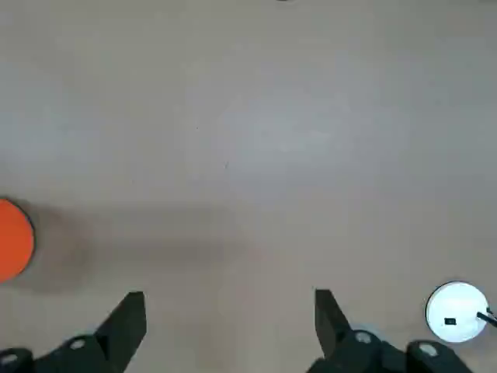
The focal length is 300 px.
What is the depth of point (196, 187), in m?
0.63
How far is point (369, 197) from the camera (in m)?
0.65
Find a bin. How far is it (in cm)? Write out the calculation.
Location: (14, 238)
Edges: (17, 207), (17, 275)
Apparent size = 275 - 207 = 68 px
True size ≈ 14.4 cm
Depth = focal length * true size / apparent size = 300 * 14.4 / 68 = 63.5 cm
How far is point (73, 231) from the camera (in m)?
0.63
